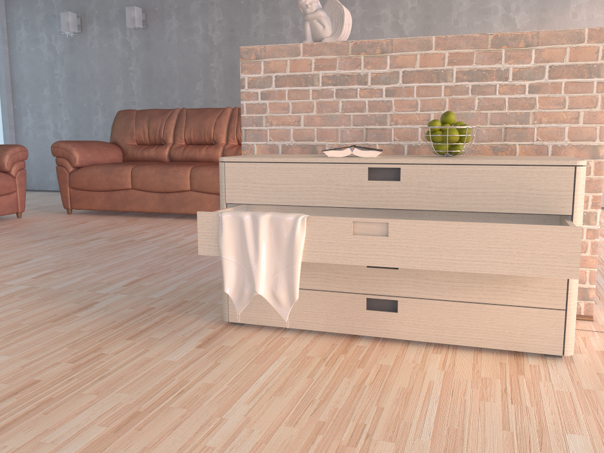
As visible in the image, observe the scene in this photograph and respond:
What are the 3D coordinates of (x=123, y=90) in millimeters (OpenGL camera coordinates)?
(-2102, 1602, -6768)

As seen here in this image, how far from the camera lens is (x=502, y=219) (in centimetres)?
187

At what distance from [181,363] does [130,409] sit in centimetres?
30

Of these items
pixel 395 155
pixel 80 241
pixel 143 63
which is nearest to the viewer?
pixel 395 155

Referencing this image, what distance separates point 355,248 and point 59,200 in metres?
5.45

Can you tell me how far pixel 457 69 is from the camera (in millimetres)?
2135

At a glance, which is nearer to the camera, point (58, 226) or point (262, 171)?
point (262, 171)

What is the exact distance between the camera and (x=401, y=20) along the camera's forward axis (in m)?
5.67

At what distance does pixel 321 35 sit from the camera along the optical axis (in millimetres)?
2329

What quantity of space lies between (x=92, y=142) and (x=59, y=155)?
41cm

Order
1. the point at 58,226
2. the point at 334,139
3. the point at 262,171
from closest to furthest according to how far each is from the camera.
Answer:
the point at 262,171 < the point at 334,139 < the point at 58,226

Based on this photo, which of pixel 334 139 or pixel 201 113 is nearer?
pixel 334 139

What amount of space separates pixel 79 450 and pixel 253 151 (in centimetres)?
145

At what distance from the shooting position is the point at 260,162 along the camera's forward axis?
6.41 ft

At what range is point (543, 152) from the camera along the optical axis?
2087mm

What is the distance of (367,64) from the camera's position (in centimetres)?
224

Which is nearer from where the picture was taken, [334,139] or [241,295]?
[241,295]

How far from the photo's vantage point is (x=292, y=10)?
5.99 meters

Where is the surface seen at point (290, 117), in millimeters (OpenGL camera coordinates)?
(-49, 451, -2369)

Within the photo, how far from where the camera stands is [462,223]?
1566mm

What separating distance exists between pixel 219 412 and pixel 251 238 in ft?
1.75

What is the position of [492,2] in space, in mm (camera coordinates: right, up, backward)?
(1802, 2120, -5383)

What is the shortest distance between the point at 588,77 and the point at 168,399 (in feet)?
5.75
